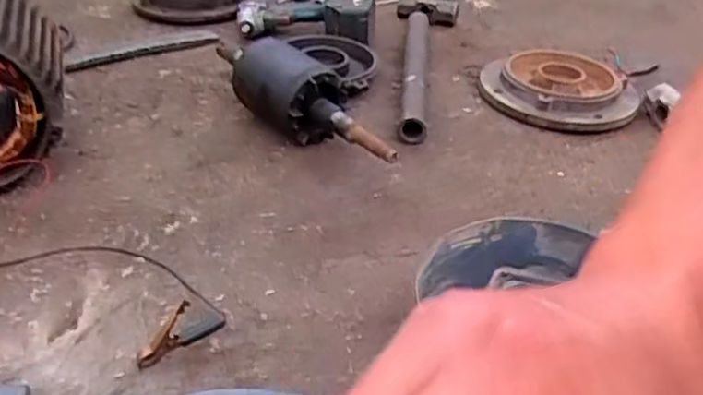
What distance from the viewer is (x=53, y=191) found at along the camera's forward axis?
83.6 centimetres

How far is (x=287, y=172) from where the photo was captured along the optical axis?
0.90 metres

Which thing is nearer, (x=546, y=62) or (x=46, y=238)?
(x=46, y=238)

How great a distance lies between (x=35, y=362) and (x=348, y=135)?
0.44 m

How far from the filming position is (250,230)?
79.7cm

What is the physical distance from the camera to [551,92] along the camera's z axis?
102.2 cm

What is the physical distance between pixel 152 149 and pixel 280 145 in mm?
169

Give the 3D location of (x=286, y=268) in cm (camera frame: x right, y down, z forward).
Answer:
(-6.9, 7.5, 74.7)

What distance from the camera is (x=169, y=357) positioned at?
626mm

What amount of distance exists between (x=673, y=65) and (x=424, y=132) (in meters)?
0.49

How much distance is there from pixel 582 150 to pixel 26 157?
71.4 centimetres

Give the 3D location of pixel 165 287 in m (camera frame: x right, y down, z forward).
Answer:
(-0.188, 0.091, 0.708)

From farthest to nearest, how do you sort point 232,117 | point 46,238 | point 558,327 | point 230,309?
point 232,117
point 46,238
point 230,309
point 558,327

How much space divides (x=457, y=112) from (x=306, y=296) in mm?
467

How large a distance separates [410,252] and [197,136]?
14.61 inches

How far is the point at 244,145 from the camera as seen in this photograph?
972 millimetres

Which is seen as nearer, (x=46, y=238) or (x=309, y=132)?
(x=46, y=238)

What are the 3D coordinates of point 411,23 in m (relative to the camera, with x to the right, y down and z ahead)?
(0.107, -0.312, 1.258)

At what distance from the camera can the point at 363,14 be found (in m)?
1.16

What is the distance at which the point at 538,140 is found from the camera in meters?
0.98

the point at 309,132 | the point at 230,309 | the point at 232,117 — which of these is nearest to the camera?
the point at 230,309

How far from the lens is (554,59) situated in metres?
1.15
